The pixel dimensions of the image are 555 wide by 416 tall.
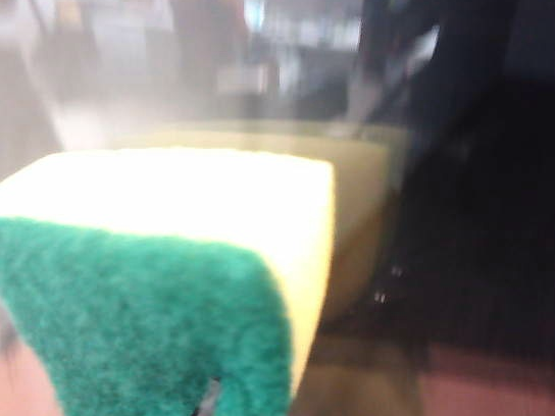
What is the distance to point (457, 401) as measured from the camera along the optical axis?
537 mm

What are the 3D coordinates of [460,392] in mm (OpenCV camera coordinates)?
(214, 215, 549)

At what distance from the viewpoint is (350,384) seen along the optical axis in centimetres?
55.0

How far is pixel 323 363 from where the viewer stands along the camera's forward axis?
0.572 m

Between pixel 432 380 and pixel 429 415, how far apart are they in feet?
0.163

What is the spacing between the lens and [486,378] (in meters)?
0.565

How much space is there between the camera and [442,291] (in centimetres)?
69.7

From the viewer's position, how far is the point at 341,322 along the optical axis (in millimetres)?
633

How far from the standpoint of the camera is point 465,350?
1.979 ft

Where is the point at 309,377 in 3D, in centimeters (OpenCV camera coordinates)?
(3.8, 20.0, 55.3)

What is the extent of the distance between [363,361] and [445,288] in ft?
0.656

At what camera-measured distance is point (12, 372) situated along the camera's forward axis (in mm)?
542

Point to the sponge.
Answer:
[165, 260]

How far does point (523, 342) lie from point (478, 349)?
0.066m

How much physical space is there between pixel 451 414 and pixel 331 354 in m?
0.149
